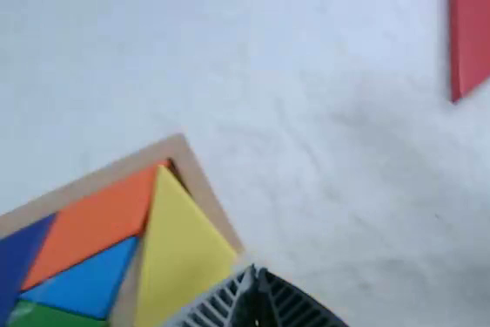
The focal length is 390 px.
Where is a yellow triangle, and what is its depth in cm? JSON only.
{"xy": [177, 249], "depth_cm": 18.8}
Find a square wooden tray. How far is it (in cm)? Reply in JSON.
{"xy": [204, 187], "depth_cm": 20.0}
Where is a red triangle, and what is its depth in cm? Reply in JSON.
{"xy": [484, 38], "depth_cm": 23.1}
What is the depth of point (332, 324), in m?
0.10
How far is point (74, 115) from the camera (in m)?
0.21
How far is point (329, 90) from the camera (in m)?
0.22
